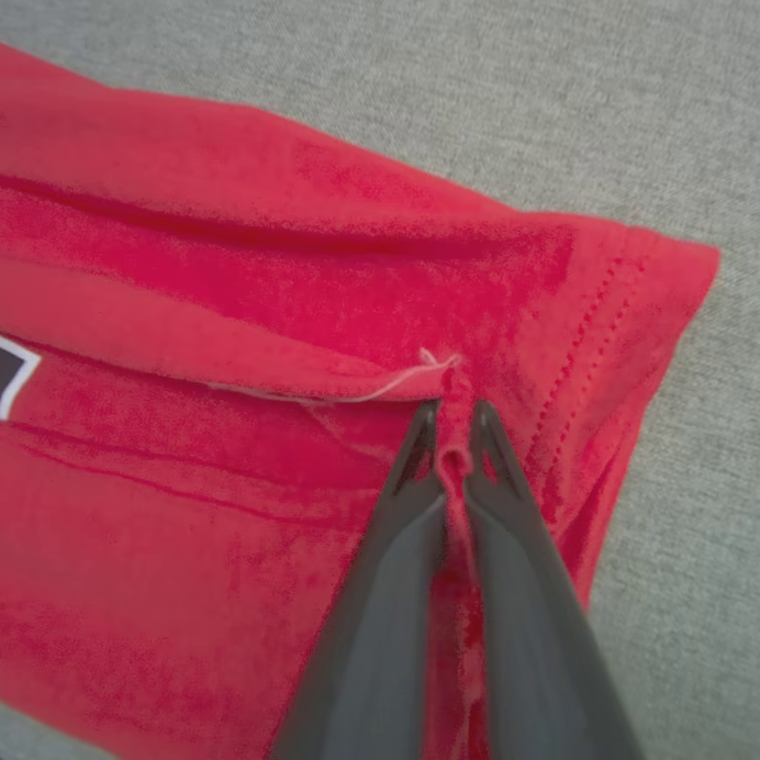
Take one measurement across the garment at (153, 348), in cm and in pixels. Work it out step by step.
Real size ≈ 14.9 cm
Opposite edges: (40, 718), (229, 105)
Apparent size = √((229 − 40)² + (718 − 105)²) = 641 px
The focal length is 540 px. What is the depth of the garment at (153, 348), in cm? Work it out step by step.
Distance from the camera = focal length × real size / apparent size = 540 × 14.9 / 641 = 12.6 cm
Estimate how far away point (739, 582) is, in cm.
11.2
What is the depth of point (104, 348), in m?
0.125
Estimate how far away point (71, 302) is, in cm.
12.8
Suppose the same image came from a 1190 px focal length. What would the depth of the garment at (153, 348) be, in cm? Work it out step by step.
Distance from the camera = focal length × real size / apparent size = 1190 × 14.9 / 641 = 27.7 cm
